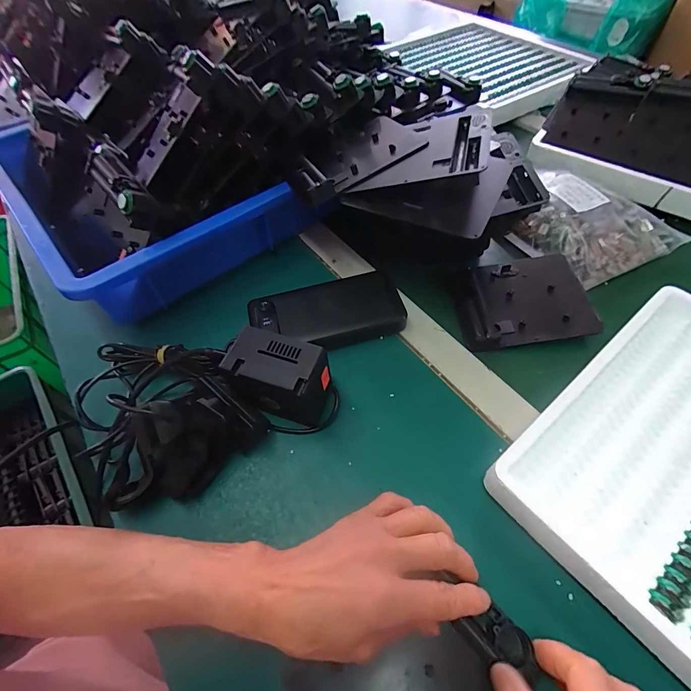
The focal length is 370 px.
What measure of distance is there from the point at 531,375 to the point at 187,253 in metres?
0.36

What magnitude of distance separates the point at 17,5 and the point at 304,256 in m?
0.69

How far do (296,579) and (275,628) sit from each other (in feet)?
0.09

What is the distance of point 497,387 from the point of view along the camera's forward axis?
34.2 cm

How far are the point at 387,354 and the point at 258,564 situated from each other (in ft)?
0.70

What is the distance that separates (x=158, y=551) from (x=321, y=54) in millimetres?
605

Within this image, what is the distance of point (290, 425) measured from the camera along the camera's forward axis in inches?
13.19

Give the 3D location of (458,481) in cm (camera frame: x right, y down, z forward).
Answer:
(9.3, 11.2, 30.4)

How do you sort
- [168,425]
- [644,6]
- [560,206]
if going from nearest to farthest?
[168,425], [560,206], [644,6]

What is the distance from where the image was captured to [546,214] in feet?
1.47

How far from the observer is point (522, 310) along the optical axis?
389mm

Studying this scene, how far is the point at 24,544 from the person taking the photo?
251 mm

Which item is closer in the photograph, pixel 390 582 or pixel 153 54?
pixel 390 582

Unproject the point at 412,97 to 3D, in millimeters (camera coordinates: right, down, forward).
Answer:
(85, -314, 469)

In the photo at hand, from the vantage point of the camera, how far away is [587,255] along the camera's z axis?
0.42 m

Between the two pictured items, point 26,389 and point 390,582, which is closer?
point 390,582

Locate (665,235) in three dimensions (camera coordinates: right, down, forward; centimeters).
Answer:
(38.2, -13.1, 44.3)

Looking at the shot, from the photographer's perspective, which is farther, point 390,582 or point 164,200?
point 164,200

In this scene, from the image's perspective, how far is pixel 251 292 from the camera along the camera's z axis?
43.7 cm

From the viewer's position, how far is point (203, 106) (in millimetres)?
344

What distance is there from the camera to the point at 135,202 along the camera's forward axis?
1.106 feet

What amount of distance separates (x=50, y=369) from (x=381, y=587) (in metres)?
1.15

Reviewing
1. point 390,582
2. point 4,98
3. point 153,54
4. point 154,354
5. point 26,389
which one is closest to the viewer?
point 390,582
